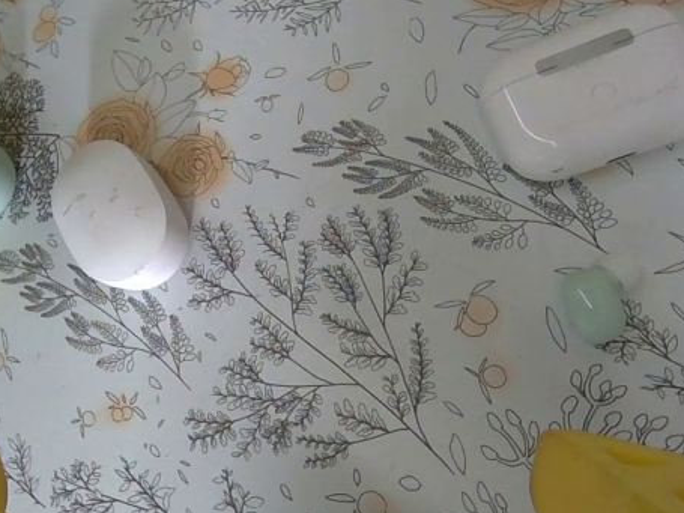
(1) Considering the gripper fingers open to 2 centimeters, is the white oval case at (124,215) too wide to fit between them? (Y/N)
Solution: Y.
(2) So in this shot, is the tiny pale earbud right or left of the white oval case at (124,215)?
Solution: right
(3) Judging by the image, which way, down or up, should the white box-shaped case at (596,91) go to reach the white oval case at (124,215)?
Solution: down
